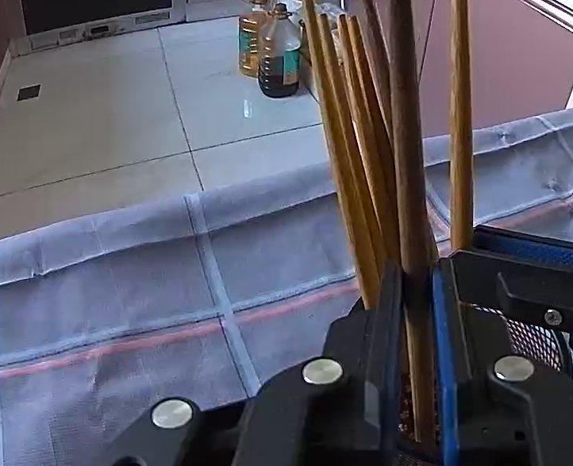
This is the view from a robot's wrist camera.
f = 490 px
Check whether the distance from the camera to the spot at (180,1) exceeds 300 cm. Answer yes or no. No
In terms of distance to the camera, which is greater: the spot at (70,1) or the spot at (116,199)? The spot at (70,1)
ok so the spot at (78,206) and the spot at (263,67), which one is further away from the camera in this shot The spot at (263,67)
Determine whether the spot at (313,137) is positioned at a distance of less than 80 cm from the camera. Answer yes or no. No
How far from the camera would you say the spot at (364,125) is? 16 cm
